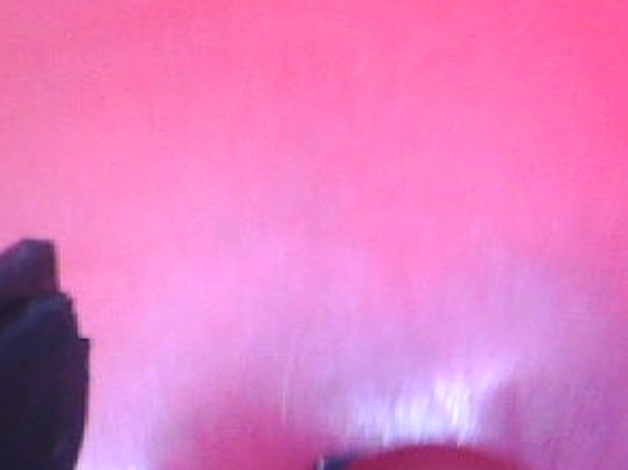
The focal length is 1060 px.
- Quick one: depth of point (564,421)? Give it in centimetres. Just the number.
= 21.3
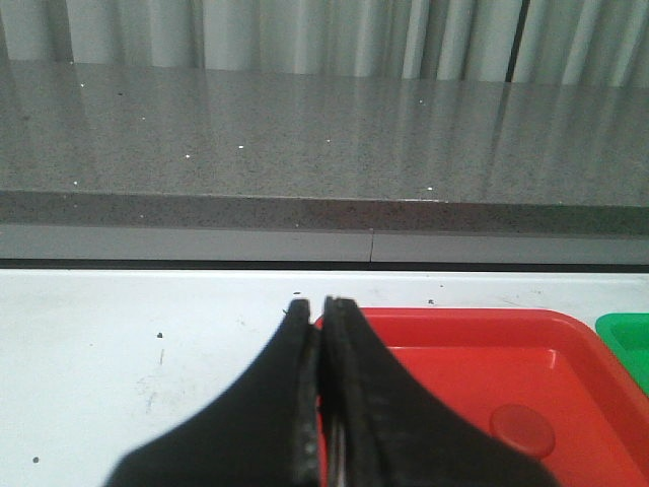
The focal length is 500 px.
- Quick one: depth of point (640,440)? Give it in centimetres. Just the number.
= 37.4
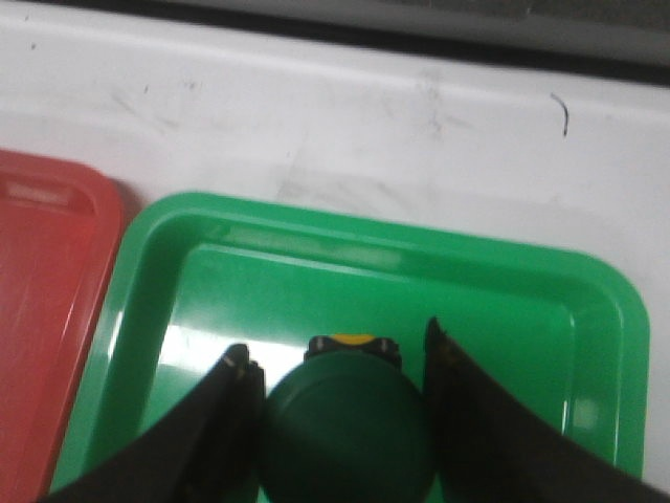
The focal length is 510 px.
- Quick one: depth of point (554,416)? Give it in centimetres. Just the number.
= 26.2
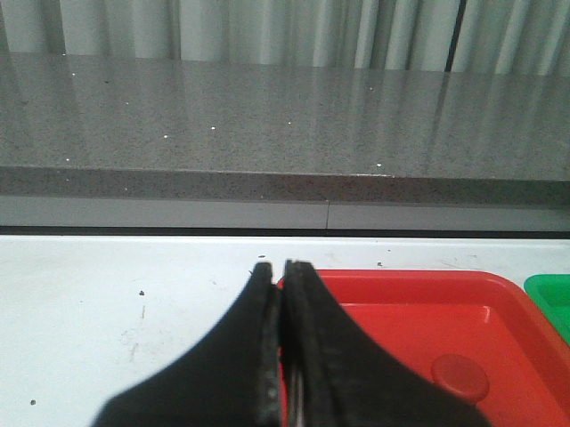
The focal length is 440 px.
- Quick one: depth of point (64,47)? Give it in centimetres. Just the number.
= 109.5
